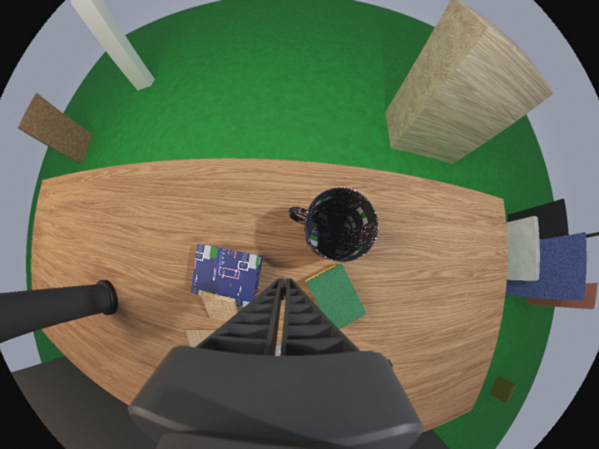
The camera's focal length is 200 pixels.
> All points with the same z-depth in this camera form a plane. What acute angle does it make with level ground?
9 degrees
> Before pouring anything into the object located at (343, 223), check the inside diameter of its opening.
9.5 cm
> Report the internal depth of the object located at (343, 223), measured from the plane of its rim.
11.0 cm
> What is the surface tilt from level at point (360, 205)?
88 degrees
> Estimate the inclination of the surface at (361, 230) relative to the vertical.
3 degrees
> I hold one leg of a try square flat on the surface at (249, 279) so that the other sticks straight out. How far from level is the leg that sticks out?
90 degrees
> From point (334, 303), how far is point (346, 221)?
14.7 cm
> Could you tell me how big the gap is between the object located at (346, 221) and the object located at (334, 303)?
1.0 cm
